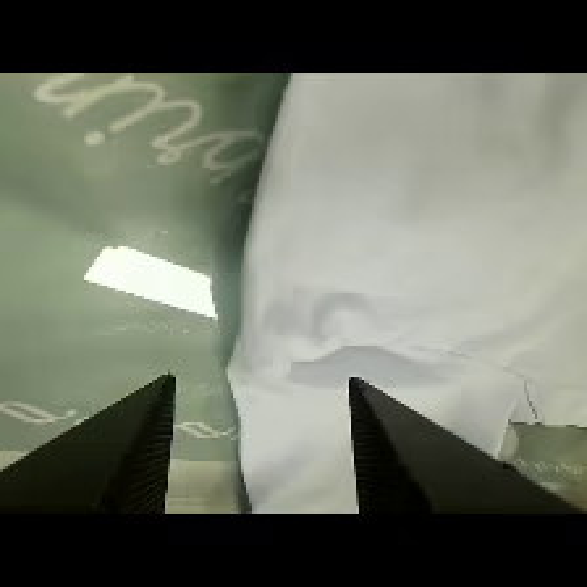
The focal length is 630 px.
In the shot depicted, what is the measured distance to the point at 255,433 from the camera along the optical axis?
0.952ft

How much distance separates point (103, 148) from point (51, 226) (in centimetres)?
2.9

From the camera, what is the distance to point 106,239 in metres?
0.192

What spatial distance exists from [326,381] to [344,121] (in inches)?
4.98

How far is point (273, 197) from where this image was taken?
0.671ft

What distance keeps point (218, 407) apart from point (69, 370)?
7.1cm

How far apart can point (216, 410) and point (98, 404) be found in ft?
0.173

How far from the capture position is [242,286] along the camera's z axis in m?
0.226

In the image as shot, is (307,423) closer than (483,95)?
No

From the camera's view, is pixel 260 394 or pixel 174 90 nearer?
pixel 174 90

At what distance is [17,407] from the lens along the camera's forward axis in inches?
8.87

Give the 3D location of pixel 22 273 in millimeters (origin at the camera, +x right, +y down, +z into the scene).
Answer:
(-76, -9, 190)

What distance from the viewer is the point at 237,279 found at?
22.3cm

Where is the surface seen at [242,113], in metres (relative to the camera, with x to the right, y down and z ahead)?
(-0.009, -0.054, 0.180)

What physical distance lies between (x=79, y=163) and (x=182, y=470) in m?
0.165

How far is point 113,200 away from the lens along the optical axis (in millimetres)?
184

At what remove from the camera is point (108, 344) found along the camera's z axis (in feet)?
0.724

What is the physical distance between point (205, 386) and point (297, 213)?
8.5 cm

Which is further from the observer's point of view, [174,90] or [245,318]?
[245,318]

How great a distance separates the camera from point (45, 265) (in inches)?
7.52

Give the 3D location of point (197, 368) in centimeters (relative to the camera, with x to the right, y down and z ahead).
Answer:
(-3.0, 2.5, 24.7)
